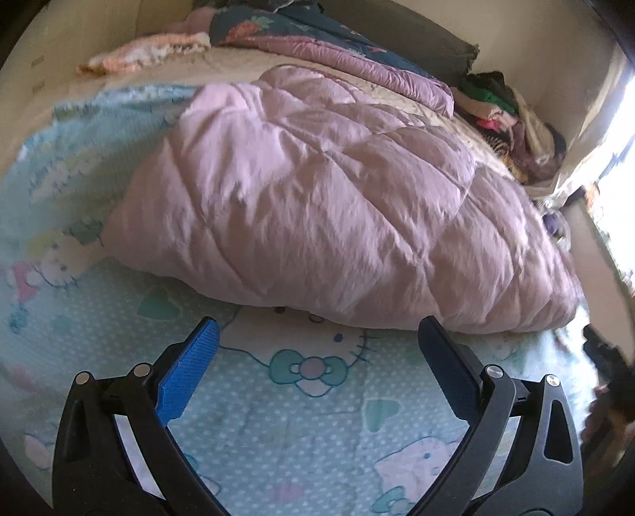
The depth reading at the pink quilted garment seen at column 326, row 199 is 10.6 centimeters.
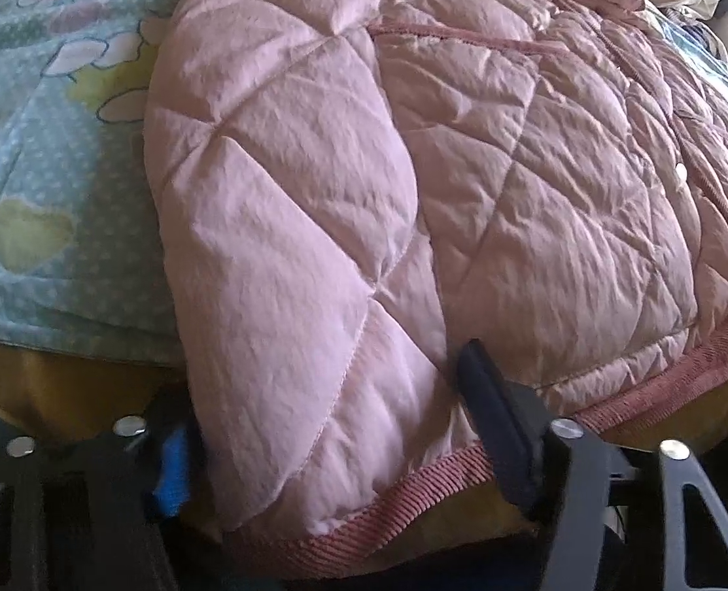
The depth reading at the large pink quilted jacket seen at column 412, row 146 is 13.4 centimeters.
